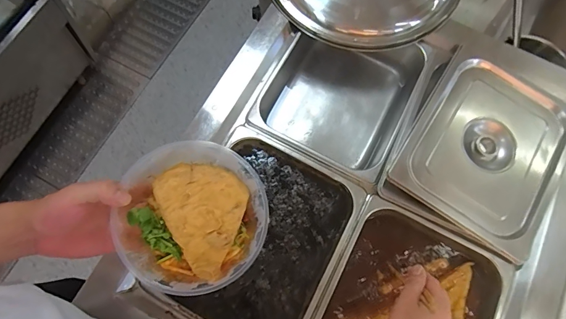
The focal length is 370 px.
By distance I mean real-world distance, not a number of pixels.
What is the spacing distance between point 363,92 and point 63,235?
612 millimetres

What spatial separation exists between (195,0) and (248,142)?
1.104 m

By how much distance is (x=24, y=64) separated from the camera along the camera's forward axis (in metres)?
0.973

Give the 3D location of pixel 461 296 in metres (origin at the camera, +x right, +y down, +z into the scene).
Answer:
(0.290, 0.223, 0.603)

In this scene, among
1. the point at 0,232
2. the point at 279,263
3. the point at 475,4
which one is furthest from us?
the point at 475,4

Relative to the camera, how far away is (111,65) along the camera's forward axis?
1.370 meters

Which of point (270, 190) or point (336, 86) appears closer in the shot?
point (270, 190)

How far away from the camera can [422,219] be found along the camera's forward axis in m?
0.621

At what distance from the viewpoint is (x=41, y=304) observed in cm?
34.4

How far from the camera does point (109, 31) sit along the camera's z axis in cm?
135.3

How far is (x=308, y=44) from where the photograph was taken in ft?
2.583

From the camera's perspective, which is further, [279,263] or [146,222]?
[279,263]

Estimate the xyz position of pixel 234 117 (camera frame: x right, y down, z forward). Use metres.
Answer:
(-0.088, -0.076, 0.657)

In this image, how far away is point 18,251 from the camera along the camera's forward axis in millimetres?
362

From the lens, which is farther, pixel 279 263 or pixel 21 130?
pixel 21 130

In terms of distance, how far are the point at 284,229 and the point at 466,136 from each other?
1.191 ft

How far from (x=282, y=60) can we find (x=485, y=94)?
14.66 inches

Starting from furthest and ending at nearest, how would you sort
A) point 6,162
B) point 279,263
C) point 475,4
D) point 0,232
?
point 475,4, point 6,162, point 279,263, point 0,232

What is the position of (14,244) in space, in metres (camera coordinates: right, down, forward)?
(-0.268, 0.085, 0.358)

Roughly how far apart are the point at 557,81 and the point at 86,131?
54.03 inches

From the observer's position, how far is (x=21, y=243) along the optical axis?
36.1 centimetres

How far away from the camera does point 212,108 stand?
646mm

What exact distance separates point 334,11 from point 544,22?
0.934 meters
